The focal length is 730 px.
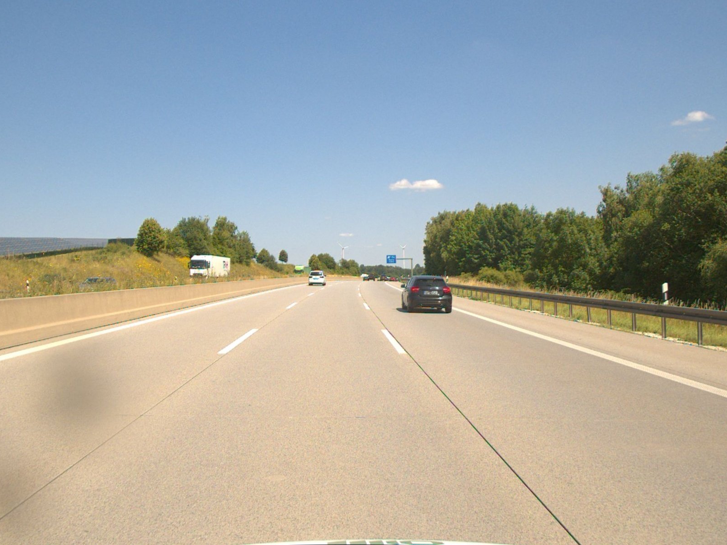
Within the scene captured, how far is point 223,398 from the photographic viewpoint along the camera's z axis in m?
8.87

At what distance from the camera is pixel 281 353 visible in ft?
45.4

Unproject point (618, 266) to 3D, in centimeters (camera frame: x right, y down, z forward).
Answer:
(1763, -36, 5125)

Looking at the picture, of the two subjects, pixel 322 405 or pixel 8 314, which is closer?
pixel 322 405

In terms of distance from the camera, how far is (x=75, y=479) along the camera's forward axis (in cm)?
537

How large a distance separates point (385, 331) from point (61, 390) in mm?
10901

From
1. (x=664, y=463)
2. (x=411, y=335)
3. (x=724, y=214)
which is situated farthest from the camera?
(x=724, y=214)

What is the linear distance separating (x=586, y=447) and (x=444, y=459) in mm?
1391

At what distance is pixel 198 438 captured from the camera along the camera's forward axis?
6.72 metres

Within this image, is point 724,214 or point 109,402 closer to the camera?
point 109,402

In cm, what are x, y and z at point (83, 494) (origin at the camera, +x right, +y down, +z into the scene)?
(-192, 145, 499)

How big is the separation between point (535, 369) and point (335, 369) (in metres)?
3.31

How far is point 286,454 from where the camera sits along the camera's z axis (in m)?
6.16

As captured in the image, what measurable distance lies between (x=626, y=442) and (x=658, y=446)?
327 mm

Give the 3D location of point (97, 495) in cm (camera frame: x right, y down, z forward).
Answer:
(-179, 143, 491)

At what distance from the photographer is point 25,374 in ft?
34.8

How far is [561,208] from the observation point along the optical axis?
5285cm

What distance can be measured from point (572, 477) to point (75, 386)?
672 cm

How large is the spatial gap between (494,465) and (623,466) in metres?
1.04

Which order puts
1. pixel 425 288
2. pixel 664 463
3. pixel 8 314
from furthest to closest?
pixel 425 288 > pixel 8 314 > pixel 664 463

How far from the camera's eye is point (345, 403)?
8.67m

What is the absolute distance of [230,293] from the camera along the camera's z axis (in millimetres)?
42860

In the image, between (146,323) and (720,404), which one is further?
(146,323)
